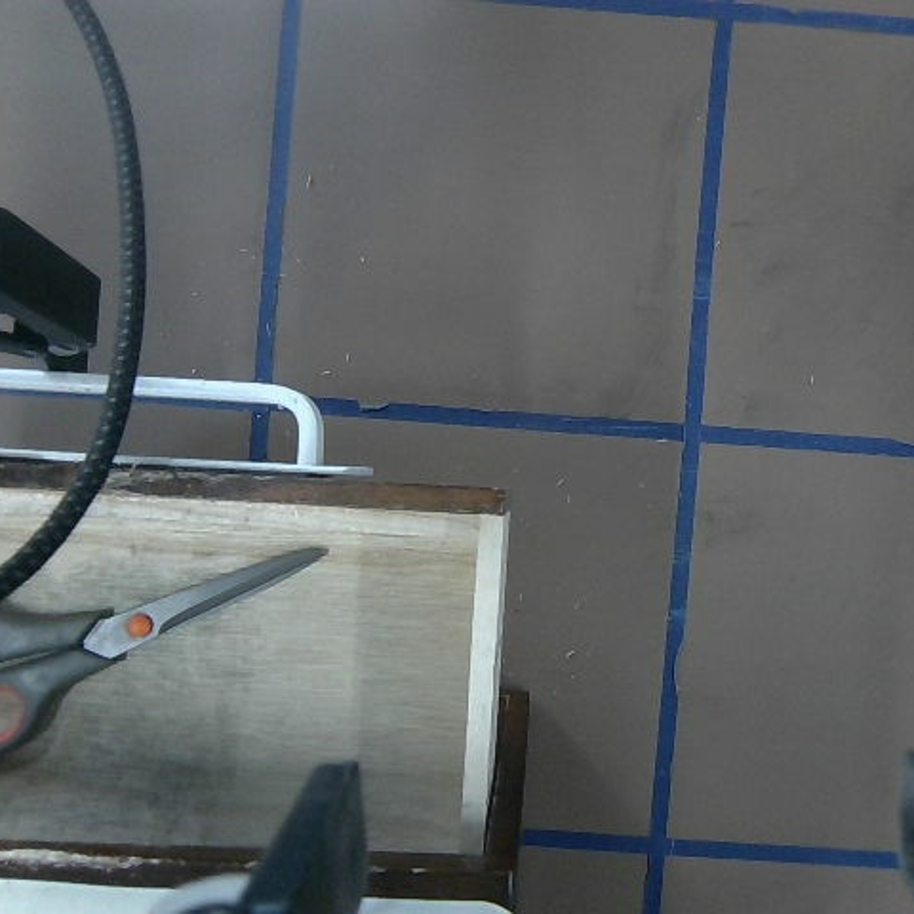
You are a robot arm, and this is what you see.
1. gripper pushed 100 mm where it points... still short of the scissors?
yes
2. What's the horizontal offset of the scissors from the tool tip in this view, in mm?
left by 241 mm
